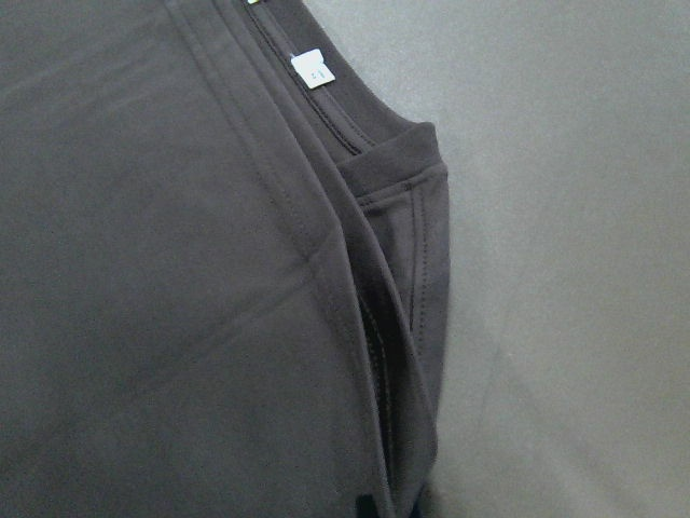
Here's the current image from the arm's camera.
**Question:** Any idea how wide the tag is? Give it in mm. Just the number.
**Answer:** 13

